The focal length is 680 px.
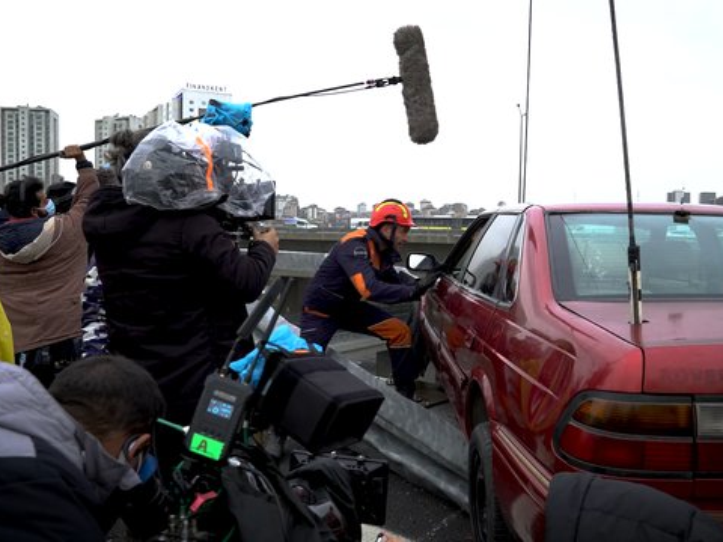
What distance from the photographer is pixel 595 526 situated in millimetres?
1380

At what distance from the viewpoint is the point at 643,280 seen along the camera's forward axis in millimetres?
2735

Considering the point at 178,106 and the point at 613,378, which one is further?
the point at 178,106

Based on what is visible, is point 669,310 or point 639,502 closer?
point 639,502

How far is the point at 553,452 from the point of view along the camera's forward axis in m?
2.15

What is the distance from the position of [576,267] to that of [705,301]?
516mm

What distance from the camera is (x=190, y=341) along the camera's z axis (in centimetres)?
260

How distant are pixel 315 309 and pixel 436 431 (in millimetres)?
1870

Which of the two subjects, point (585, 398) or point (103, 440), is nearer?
point (103, 440)

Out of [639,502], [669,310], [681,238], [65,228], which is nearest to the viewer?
[639,502]

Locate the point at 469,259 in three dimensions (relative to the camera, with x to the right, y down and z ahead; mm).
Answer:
(684, -72, 4301)

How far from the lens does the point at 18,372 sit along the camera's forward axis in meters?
1.24

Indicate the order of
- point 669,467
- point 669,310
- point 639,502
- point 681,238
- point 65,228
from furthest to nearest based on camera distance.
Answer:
point 65,228 → point 681,238 → point 669,310 → point 669,467 → point 639,502

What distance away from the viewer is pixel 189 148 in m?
2.51

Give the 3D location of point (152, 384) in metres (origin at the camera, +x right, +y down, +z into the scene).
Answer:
(-0.48, 0.26, 1.59)

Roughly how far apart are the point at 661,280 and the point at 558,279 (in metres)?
0.43

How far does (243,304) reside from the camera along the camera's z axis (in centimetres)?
273

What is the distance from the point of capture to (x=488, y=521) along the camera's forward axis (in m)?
2.75

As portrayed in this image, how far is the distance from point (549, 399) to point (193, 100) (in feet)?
11.1

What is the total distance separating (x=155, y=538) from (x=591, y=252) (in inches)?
84.8

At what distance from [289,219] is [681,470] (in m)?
52.7

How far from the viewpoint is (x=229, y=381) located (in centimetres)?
146

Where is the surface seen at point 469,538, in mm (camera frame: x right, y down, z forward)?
(537, 1332, 3372)
